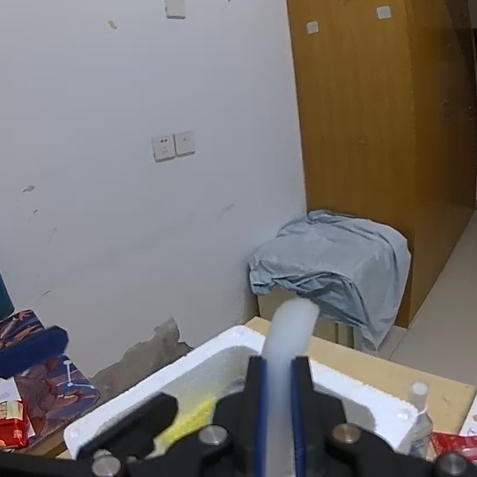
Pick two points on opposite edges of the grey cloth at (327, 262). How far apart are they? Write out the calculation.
True span: about 62.9 cm
Edge pixels: (274, 238), (402, 296)
Span in the image = sqrt((402 - 274)^2 + (296 - 238)^2) = 141 px
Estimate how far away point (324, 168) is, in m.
1.641
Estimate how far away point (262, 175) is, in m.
1.486
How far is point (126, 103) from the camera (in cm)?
92.1
